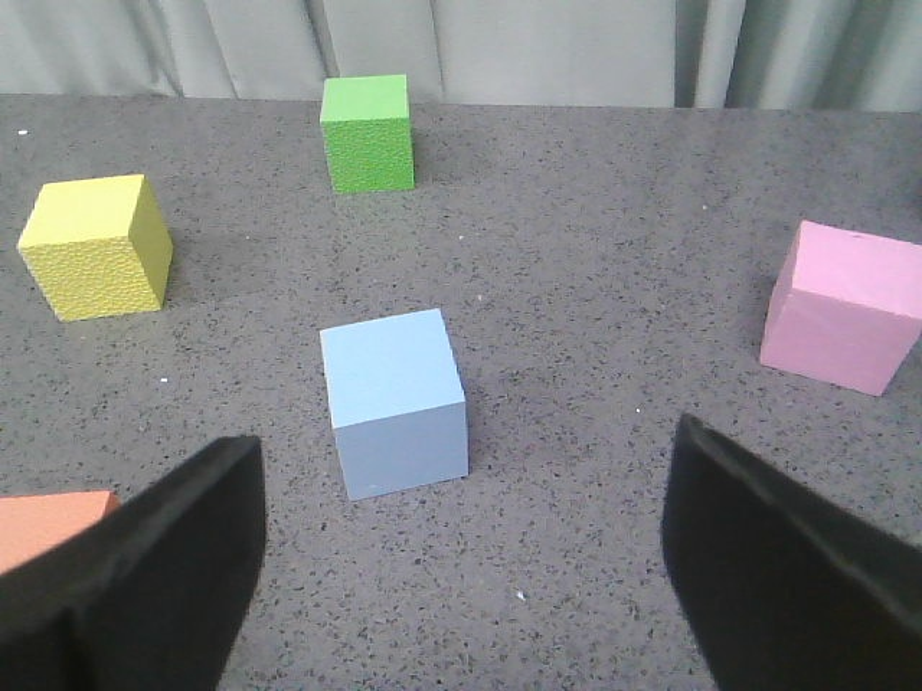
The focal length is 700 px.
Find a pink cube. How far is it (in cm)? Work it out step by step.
Pixel: (843, 324)
Edge pixels: (831, 382), (864, 233)
Apparent size = √((864 - 831)² + (382 - 233)²) = 153 px
True size ≈ 8.2 cm
Depth = focal length · true size / apparent size = 700 · 8.2 / 153 = 37.5 cm
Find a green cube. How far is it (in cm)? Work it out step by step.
Pixel: (366, 108)
Edge pixels: (362, 77), (370, 191)
Apparent size = √((370 - 362)² + (191 - 77)²) = 114 px
True size ≈ 8.3 cm
Depth = focal length · true size / apparent size = 700 · 8.3 / 114 = 51.0 cm
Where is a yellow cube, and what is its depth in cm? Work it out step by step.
Pixel: (94, 245)
Edge pixels: (23, 256), (170, 239)
Apparent size = √((170 - 23)² + (256 - 239)²) = 148 px
True size ≈ 9.0 cm
Depth = focal length · true size / apparent size = 700 · 9.0 / 148 = 42.6 cm
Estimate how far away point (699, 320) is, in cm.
42.7
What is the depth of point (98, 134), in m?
0.599
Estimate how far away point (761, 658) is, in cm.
8.4
